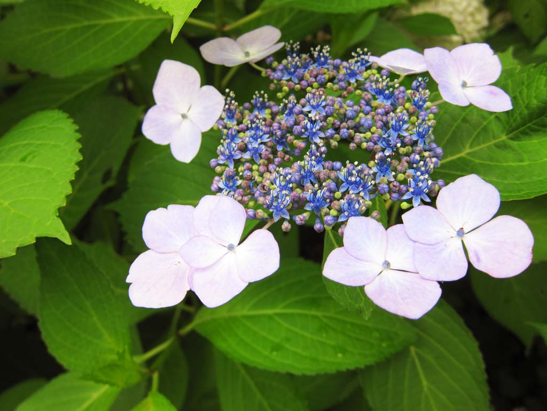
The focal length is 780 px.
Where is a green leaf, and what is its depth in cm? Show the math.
Pixel: (298, 326)
Edges: (198, 313), (409, 340)
Span in the image = sqrt((409 - 198)^2 + (340 - 313)^2) = 213 px
Physical span: about 9.1 cm
Depth = focal length * physical span / span in the image = 780 * 9.1 / 213 = 33.3 cm
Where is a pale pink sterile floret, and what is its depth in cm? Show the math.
Pixel: (468, 230)
Edges: (404, 222), (532, 243)
Span in the image = sqrt((532 - 404)^2 + (243 - 222)^2) = 130 px
Physical span: about 4.1 cm
Depth = focal length * physical span / span in the image = 780 * 4.1 / 130 = 24.6 cm
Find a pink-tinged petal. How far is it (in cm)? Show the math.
Pixel: (404, 293)
Edges: (365, 287), (439, 297)
Span in the image = sqrt((439 - 365)^2 + (297 - 287)^2) = 75 px
Physical span: about 2.3 cm
Depth = focal length * physical span / span in the image = 780 * 2.3 / 75 = 23.9 cm
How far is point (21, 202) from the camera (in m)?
0.27
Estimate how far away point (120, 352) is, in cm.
32.9
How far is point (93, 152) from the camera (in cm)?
39.9
